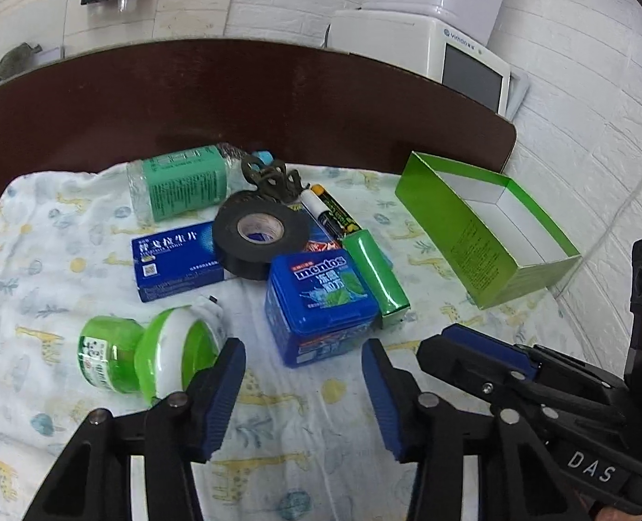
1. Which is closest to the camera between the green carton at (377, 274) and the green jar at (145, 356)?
green jar
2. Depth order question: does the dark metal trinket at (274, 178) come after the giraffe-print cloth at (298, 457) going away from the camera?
Yes
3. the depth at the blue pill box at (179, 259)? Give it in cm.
19.3
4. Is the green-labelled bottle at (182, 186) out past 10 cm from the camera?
Yes
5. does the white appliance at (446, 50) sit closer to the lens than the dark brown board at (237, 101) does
No
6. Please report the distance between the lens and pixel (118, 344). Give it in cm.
11.5
